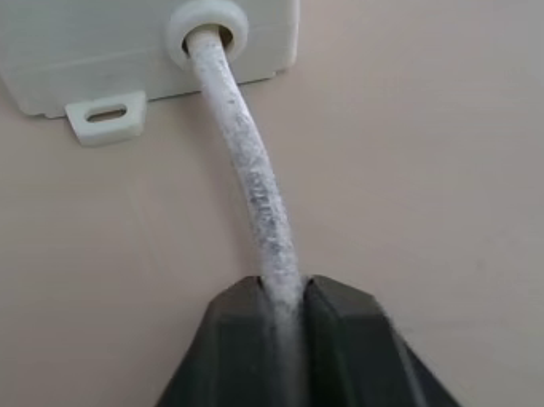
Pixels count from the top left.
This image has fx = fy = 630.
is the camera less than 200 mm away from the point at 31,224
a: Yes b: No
a: Yes
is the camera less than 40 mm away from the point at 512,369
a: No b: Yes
a: No
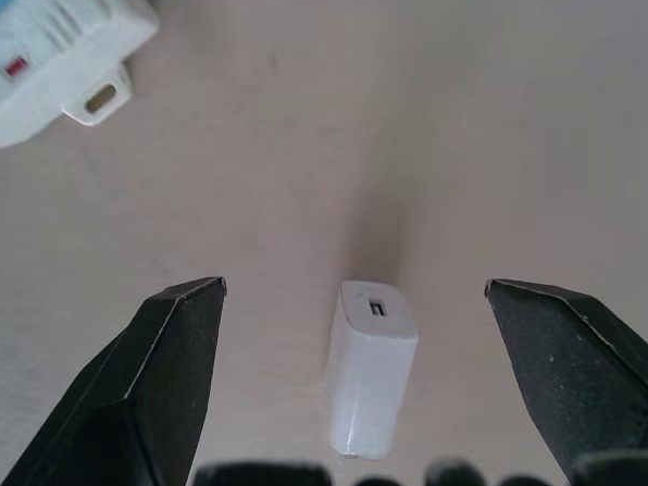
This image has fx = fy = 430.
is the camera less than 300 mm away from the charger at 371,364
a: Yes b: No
a: Yes
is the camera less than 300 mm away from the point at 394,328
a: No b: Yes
b: Yes
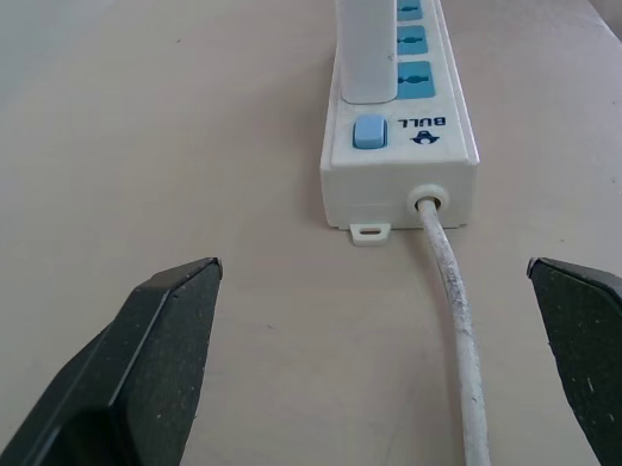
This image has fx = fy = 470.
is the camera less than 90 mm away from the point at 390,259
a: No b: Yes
a: No
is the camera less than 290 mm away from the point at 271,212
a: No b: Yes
b: Yes
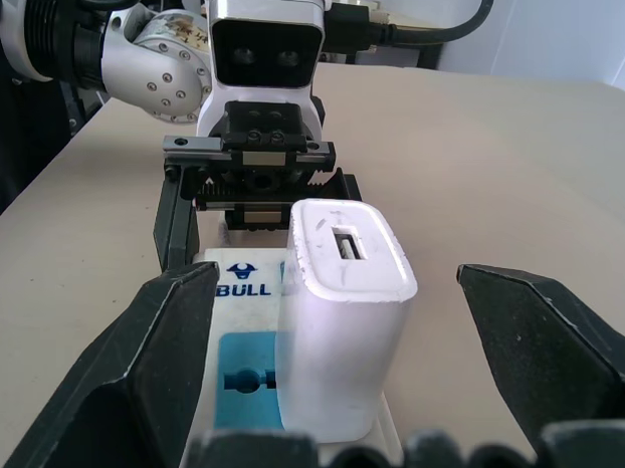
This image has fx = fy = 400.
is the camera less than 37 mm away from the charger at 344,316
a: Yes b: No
b: No
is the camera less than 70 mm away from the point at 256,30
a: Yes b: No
b: No
